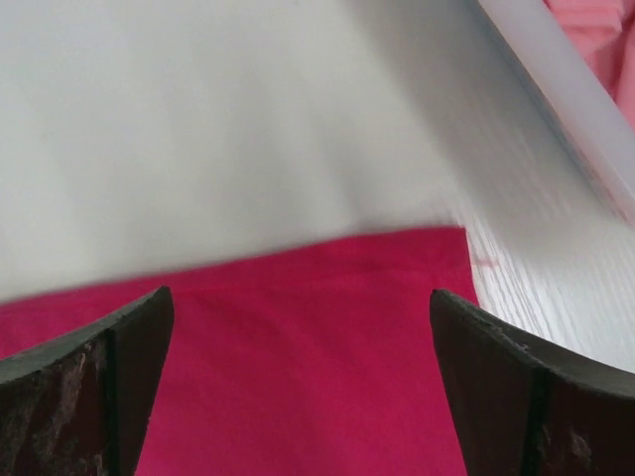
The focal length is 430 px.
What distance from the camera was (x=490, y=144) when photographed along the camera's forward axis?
0.23 metres

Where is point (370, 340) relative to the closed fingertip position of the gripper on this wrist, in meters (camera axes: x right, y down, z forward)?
(0.035, 0.036, 0.090)

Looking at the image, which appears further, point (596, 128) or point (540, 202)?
point (540, 202)

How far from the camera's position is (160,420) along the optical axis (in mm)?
257

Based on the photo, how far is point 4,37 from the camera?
26.9 cm

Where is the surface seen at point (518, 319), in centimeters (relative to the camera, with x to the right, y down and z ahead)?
(10.7, 4.4, 22.8)

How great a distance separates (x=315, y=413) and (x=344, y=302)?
0.07 m

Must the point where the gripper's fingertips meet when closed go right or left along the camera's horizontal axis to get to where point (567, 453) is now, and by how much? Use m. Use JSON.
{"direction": "right", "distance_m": 0.048}

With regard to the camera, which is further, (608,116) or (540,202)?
(540,202)

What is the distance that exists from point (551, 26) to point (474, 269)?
12.9 cm

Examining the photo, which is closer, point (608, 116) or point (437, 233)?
point (608, 116)

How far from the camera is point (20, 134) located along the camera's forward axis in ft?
0.88

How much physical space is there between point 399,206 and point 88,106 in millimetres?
198

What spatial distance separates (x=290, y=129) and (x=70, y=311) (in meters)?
0.18

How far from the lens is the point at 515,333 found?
4.06 inches

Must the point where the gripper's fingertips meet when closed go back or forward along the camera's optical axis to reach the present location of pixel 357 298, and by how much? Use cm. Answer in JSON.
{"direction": "forward", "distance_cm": 9.0}

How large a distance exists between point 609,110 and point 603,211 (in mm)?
112

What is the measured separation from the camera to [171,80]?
0.25m

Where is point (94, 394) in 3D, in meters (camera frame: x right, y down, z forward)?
(-0.049, 0.034, 0.092)

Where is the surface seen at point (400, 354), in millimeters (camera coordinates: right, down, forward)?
(46, 64, 236)

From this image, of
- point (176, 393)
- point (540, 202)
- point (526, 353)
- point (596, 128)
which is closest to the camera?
point (526, 353)

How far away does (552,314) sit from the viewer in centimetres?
22.5

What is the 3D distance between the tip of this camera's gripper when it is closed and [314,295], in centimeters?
9.4

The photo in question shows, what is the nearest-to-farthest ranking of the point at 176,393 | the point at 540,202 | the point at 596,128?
1. the point at 596,128
2. the point at 540,202
3. the point at 176,393

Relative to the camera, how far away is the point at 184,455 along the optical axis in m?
0.26

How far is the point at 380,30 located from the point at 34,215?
0.24 meters

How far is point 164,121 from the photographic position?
254 millimetres
